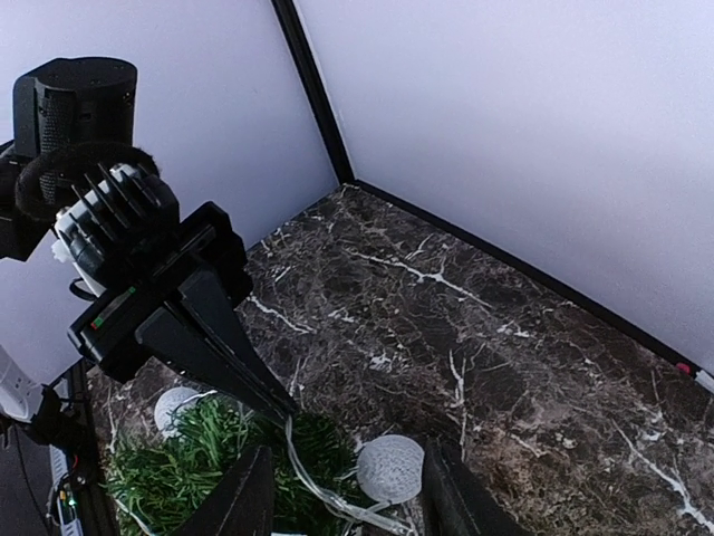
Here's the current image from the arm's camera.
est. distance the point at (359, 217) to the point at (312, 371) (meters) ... 0.33
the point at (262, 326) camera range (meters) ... 0.60
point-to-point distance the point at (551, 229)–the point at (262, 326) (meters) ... 0.46
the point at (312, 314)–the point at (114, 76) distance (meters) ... 0.47
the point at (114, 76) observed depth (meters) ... 0.15
